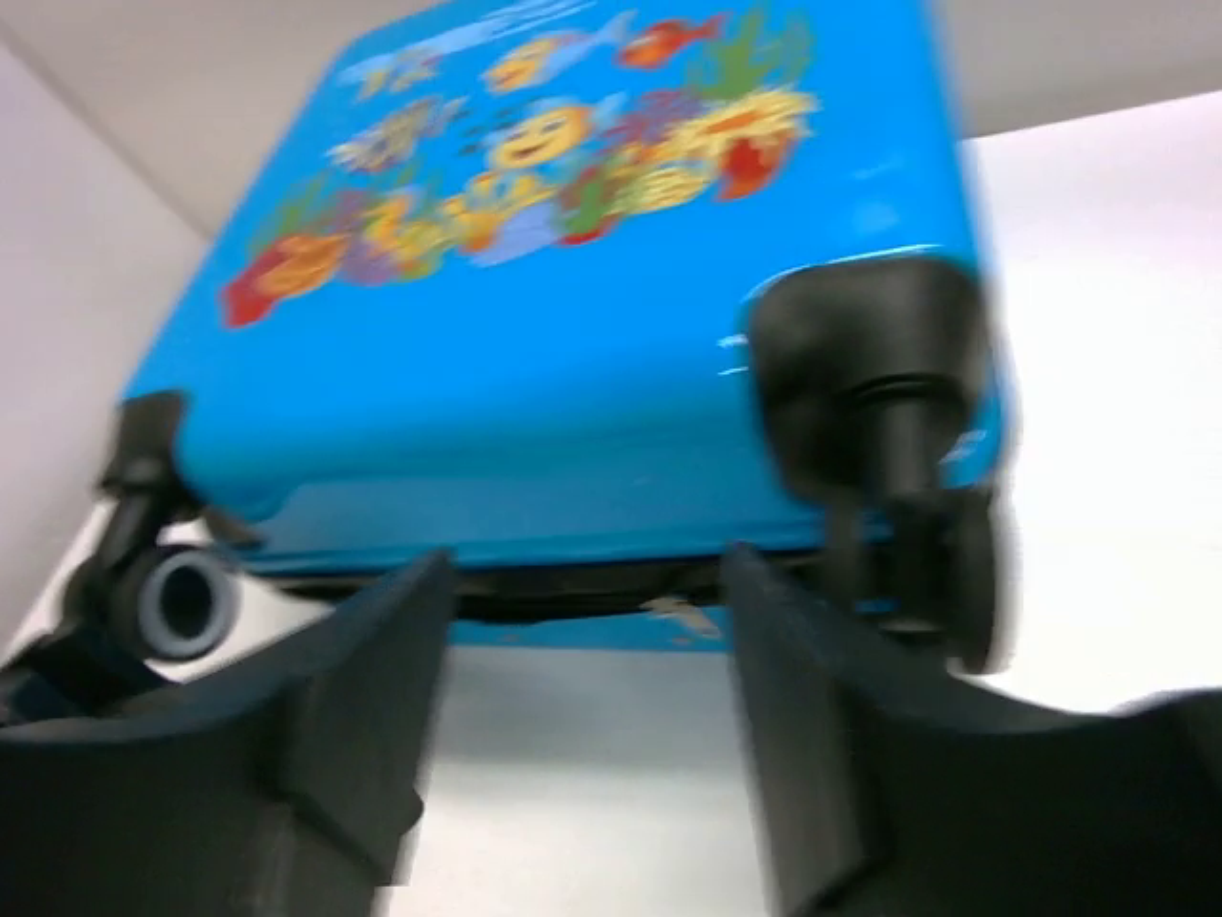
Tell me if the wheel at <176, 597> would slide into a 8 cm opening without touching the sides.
yep

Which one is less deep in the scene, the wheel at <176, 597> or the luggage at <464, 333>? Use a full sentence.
Of the two, the wheel at <176, 597> and the luggage at <464, 333>, the one nearest the camera is the luggage.

